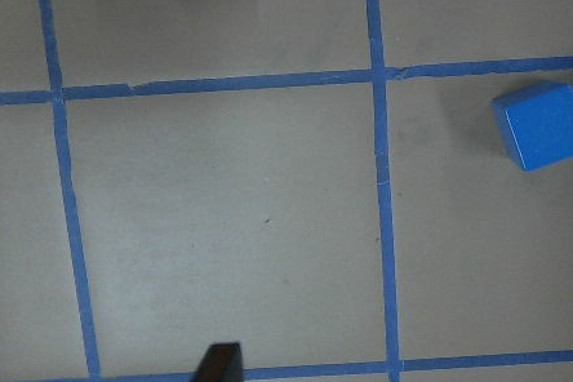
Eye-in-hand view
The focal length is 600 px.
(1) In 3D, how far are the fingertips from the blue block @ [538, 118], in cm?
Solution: about 27.7 centimetres
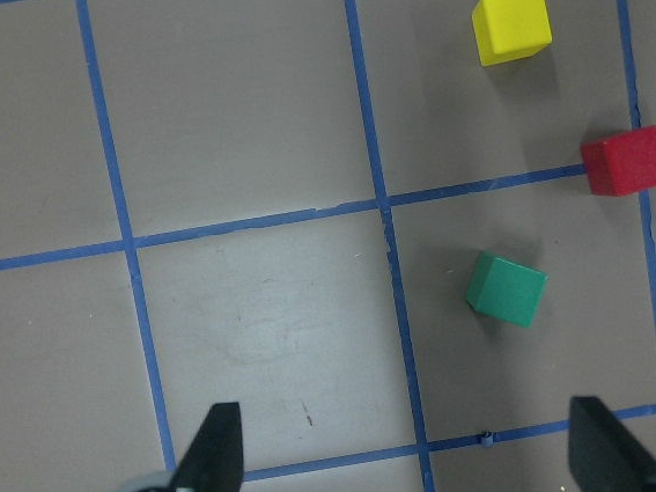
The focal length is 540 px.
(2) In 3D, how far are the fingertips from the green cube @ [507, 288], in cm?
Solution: about 30.8 centimetres
